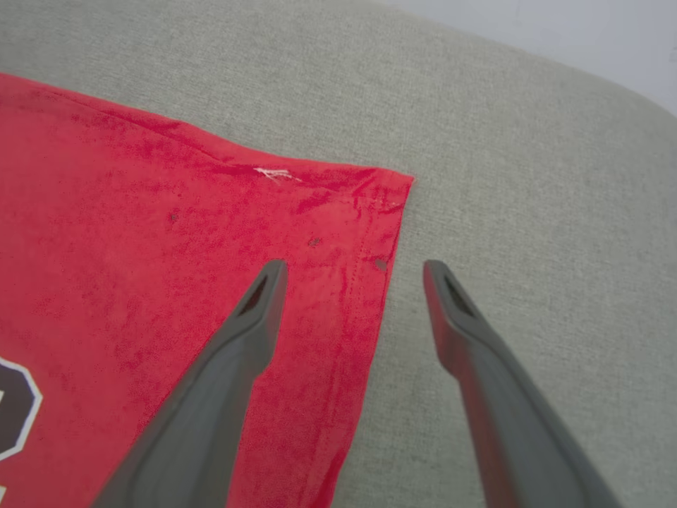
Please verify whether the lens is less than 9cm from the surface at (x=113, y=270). no
